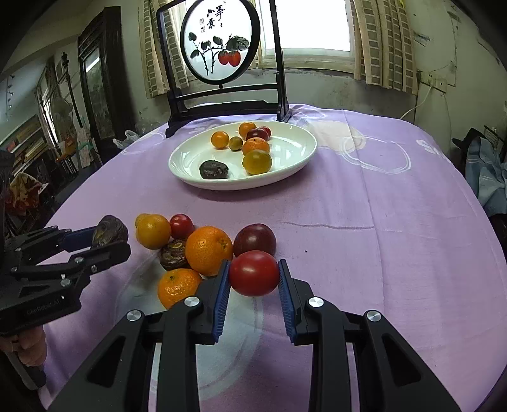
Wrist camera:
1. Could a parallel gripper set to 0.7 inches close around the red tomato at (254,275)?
No
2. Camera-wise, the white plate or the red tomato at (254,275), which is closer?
red tomato
